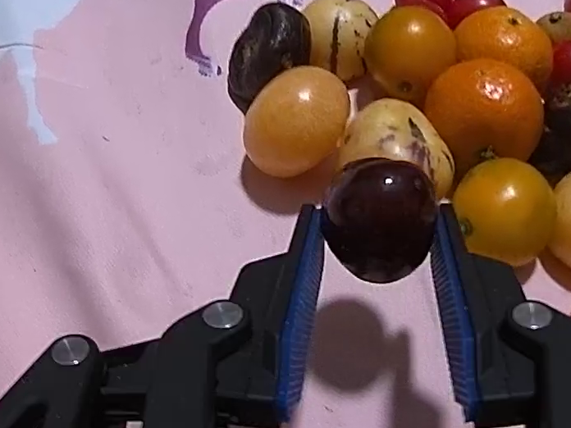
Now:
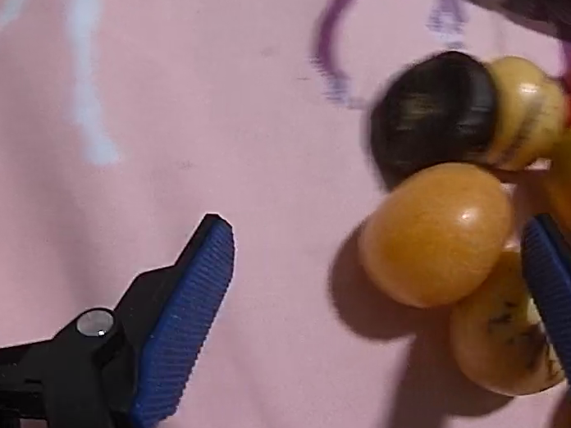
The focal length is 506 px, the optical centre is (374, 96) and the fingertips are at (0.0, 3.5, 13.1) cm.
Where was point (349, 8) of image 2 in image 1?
[208, 15]
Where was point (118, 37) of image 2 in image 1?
[50, 78]
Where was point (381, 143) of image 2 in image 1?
[233, 84]
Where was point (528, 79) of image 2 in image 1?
[336, 4]
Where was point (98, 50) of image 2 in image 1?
[37, 87]
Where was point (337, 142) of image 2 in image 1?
[209, 97]
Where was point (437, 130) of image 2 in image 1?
[260, 56]
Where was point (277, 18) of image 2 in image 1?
[159, 38]
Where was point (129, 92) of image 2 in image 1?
[62, 105]
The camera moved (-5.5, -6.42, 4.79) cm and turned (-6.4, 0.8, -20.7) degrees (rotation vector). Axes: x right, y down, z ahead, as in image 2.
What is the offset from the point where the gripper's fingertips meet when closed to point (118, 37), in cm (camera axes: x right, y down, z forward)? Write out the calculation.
In image 1: (50, 78)
Lens distortion: too large to triangulate
Estimated depth: about 14.6 cm
Right of the camera: about -8.2 cm
Down from the camera: about -1.9 cm
From the fingertips = (right, down, depth) - fingertips = (-8.2, -1.9, 14.6) - (0.0, 3.5, 13.1) = (-8.2, -5.4, 1.5) cm
If I closed now, would that point be between the fingertips? no
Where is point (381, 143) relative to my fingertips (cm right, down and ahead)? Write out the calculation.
In image 1: (233, 84)
Lens distortion: small
With the camera's turn undone = (233, 84) rotated by (6.4, -0.8, 20.7) degrees = (247, -23)
Shift in y = -23 - 143 = -166 px
Pixels from centre = -23 - 96 = -119 px
Depth = (focal length * move down - pixels from centre * move ahead) / shift = (506 * (-6.42) - (-119) * 4.79) / (-166) = (-3248.52 - (-570.01)) / (-166) = -2678.51 / (-166) = 16.1 cm
Right of the camera = (x - centre x) * depth / focal length = (381 - 374) * 16.1 / 506 = 0.2 cm
Down from the camera = (y - centre y) * depth / focal length = (143 - 96) * 16.1 / 506 = 1.5 cm
From the fingertips = (right, down, depth) - fingertips = (0.2, 1.5, 16.1) - (0.0, 3.5, 13.1) = (0.2, -2.0, 3.0) cm
If I closed now, would that point be between the fingertips? no
